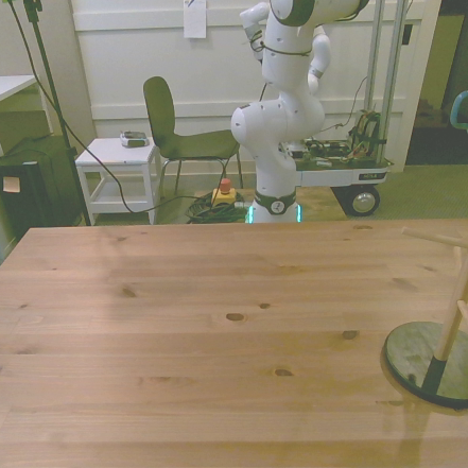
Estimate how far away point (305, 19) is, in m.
0.784
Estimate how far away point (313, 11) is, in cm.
77.3
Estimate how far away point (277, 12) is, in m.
0.791
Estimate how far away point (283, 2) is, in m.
0.765
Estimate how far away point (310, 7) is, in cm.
76.3
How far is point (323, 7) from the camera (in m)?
0.777
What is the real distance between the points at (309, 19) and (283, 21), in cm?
4.9
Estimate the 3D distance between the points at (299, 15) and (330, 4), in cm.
6.5
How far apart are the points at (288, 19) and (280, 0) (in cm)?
3.5
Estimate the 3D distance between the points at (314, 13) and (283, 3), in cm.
6.3
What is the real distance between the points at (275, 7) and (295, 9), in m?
0.048
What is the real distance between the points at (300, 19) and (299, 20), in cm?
0.3
